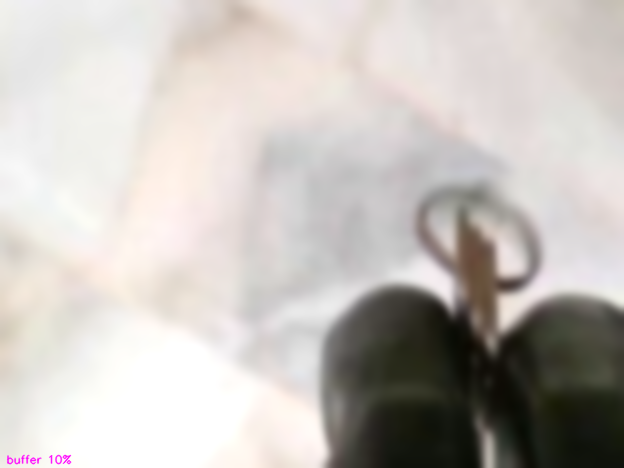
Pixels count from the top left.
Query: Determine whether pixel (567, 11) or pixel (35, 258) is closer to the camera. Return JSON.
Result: {"result": "pixel (567, 11)"}
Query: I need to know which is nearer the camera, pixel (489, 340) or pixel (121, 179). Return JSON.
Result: {"result": "pixel (489, 340)"}
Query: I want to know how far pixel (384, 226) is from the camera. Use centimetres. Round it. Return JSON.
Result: {"result_cm": 64}
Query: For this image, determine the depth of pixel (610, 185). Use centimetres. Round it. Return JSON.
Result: {"result_cm": 59}
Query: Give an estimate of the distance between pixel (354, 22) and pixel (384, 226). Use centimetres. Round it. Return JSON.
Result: {"result_cm": 14}
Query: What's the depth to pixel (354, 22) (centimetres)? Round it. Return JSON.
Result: {"result_cm": 61}
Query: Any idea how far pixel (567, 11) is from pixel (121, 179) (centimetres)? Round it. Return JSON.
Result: {"result_cm": 35}
